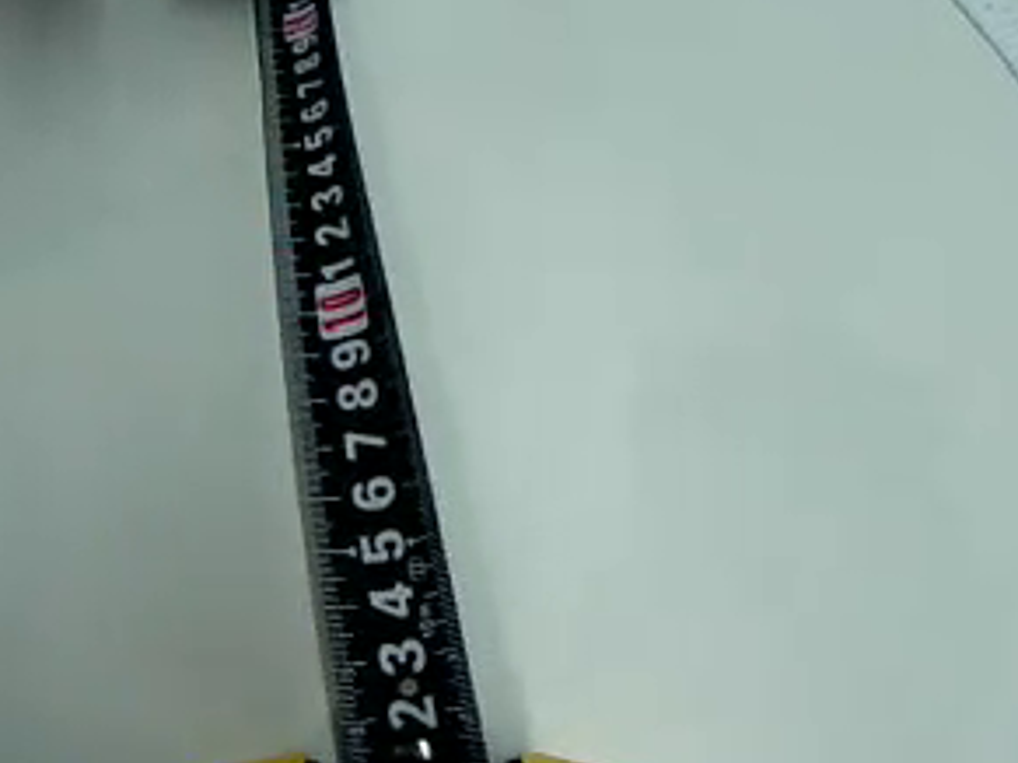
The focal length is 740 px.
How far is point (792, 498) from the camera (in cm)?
14.7
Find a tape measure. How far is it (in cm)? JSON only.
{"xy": [404, 705], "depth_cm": 11.9}
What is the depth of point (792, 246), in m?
0.17
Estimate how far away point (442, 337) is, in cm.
16.2
